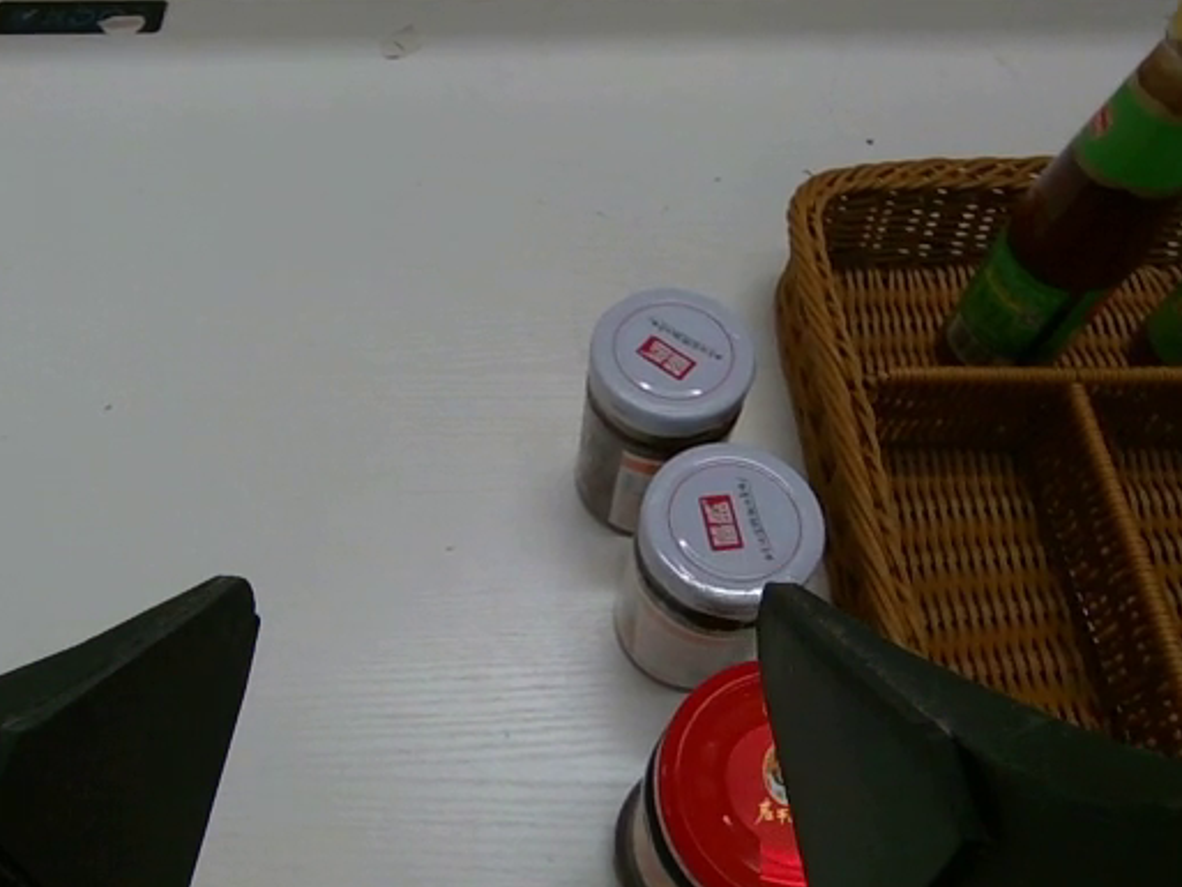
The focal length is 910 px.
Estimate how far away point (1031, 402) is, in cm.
38.4
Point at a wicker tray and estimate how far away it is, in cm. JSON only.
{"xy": [1065, 531], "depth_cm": 38.1}
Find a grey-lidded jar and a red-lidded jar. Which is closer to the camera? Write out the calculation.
Grey-lidded jar: pixel (671, 374), depth ≈ 32.7 cm
Red-lidded jar: pixel (706, 858), depth ≈ 21.3 cm
Comparison: 21.3 < 32.7
Closer: red-lidded jar
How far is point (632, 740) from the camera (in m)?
0.359
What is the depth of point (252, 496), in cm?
41.0
